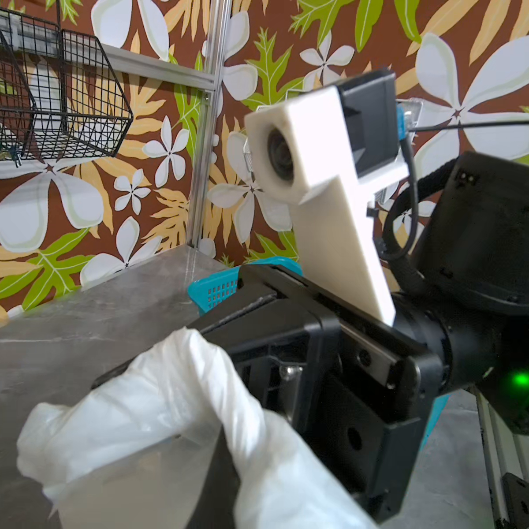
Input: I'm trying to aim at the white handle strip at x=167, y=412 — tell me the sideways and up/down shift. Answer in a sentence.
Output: It needs 2.3 cm to the left and 0.6 cm up.
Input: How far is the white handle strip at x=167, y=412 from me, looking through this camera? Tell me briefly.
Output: About 9.4 cm.
